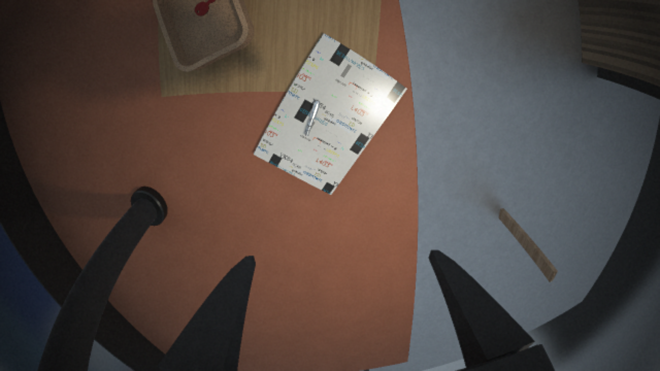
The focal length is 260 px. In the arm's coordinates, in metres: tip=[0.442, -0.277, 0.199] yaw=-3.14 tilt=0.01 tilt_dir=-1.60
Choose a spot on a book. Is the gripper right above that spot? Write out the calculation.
Book: pixel (337, 120)
Where the gripper would land: (327, 118)
Offset right in the picture ~ 0.016 m
Offset up in the picture ~ -0.002 m
Picture right, in the arm's axes = (cos(yaw), sin(yaw)) = (cos(-3.14), sin(-3.14)) = (-1.000, -0.002)
Picture up, in the arm's axes = (-sin(yaw), cos(yaw)) = (0.002, -1.000)
Move = offset right * picture right + offset up * picture up = 0.016 * (-1.000, -0.002) + (-0.002) * (0.002, -1.000) = (-0.016, 0.002) m
Goal = tip + move = (0.442, -0.277) + (-0.016, 0.002) = (0.426, -0.275) m
Length of the move = sqrt((-0.016)**2 + 0.002**2) = 0.016 m
Lined up (within 0.02 m)? 0.016 < 0.02, so yes
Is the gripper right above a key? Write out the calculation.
Key: pixel (202, 7)
Where the gripper would land: (327, 118)
Offset right in the picture ~ -0.192 m
Offset up in the picture ~ 0.192 m
Picture right, in the arm's axes = (cos(yaw), sin(yaw)) = (cos(-3.14), sin(-3.14)) = (-1.000, -0.002)
Picture up, in the arm's axes = (-sin(yaw), cos(yaw)) = (0.002, -1.000)
Move = offset right * picture right + offset up * picture up = -0.192 * (-1.000, -0.002) + 0.192 * (0.002, -1.000) = (0.192, -0.192) m
Goal = tip + move = (0.442, -0.277) + (0.192, -0.192) = (0.634, -0.469) m
Length of the move = sqrt(0.192**2 + (-0.192)**2) = 0.272 m
Lined up (within 0.02 m)? 0.272 >= 0.02, so no
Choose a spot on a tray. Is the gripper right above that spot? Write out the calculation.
Tray: pixel (203, 31)
Where the gripper would land: (327, 118)
Offset right in the picture ~ -0.193 m
Offset up in the picture ~ 0.152 m
Picture right, in the arm's axes = (cos(yaw), sin(yaw)) = (cos(-3.14), sin(-3.14)) = (-1.000, -0.002)
Picture up, in the arm's axes = (-sin(yaw), cos(yaw)) = (0.002, -1.000)
Move = offset right * picture right + offset up * picture up = -0.193 * (-1.000, -0.002) + 0.152 * (0.002, -1.000) = (0.193, -0.152) m
Goal = tip + move = (0.442, -0.277) + (0.193, -0.152) = (0.635, -0.429) m
Length of the move = sqrt(0.193**2 + (-0.152)**2) = 0.246 m
Lined up (within 0.02 m)? 0.246 >= 0.02, so no
